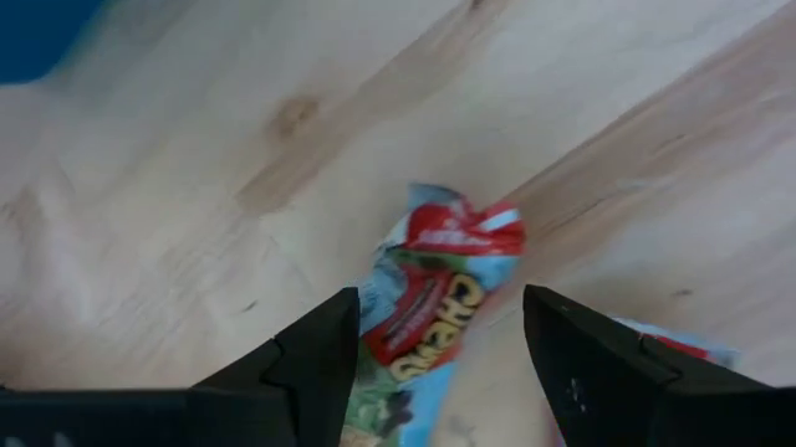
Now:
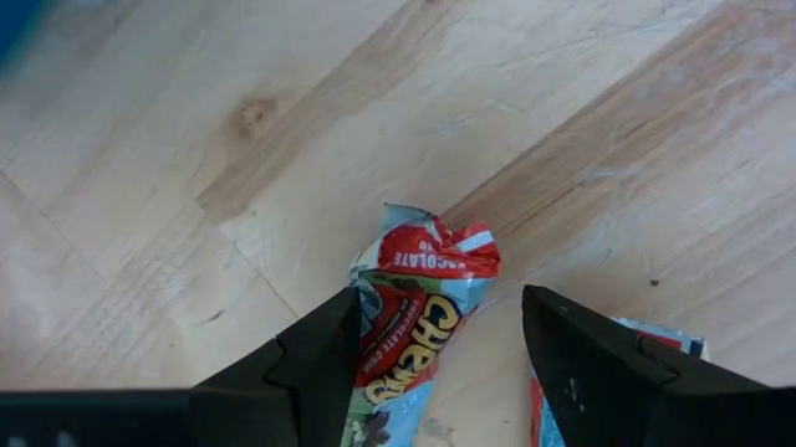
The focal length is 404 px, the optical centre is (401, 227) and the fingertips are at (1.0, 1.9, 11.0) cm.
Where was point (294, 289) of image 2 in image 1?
[328, 282]
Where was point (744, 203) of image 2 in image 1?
[778, 219]
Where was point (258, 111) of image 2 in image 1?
[300, 111]
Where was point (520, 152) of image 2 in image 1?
[555, 159]
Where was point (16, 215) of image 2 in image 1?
[65, 205]
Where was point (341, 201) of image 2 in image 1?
[378, 199]
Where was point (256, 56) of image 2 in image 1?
[301, 58]
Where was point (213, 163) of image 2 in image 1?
[254, 161]
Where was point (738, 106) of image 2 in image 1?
[779, 121]
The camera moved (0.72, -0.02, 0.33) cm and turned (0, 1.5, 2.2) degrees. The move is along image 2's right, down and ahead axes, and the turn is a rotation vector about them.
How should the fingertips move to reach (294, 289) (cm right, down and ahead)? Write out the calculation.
Same point in image 1: (328, 282)
Lens distortion: small
Without the rotation = (328, 282) rotated by (0, -1.5, -2.2) degrees = (319, 285)
Disparity in x = 319 - 294 = 25 px
Pixels from centre = 319 - 401 = -82 px
Depth = (focal length · move right - pixels from centre · move ahead) / disparity = (404 · 0.72 - (-82) · 0.33) / 25 = (290.88 - (-27.06)) / 25 = 317.94 / 25 = 12.7 cm
Right of the camera = (x - centre x) · depth / focal length = (294 - 401) · 12.7 / 404 = -3.4 cm
Down from the camera = (y - centre y) · depth / focal length = (289 - 227) · 12.7 / 404 = 1.9 cm
Offset = (right, down, depth) - fingertips = (-3.4, 1.9, 12.7) - (1.0, 1.9, 11.0) = (-4.4, 0.0, 1.7) cm
Would closing now pinch that exact spot? no
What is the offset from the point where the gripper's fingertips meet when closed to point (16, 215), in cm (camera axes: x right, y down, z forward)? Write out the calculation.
Same point in image 1: (65, 205)
Lens distortion: small
Without the rotation = (65, 205) rotated by (0, -1.5, -2.2) degrees = (46, 218)
Disparity in x = 46 - 16 = 30 px
Pixels from centre = 46 - 401 = -355 px
Depth = (focal length · move right - pixels from centre · move ahead) / disparity = (404 · 0.72 - (-355) · 0.33) / 30 = (290.88 - (-117.15)) / 30 = 408.03 / 30 = 13.6 cm
Right of the camera = (x - centre x) · depth / focal length = (16 - 401) · 13.6 / 404 = -13.0 cm
Down from the camera = (y - centre y) · depth / focal length = (215 - 227) · 13.6 / 404 = -0.4 cm
Offset = (right, down, depth) - fingertips = (-13.0, -0.4, 13.6) - (1.0, 1.9, 11.0) = (-14.0, -2.3, 2.6) cm
Would closing now pinch that exact spot? no
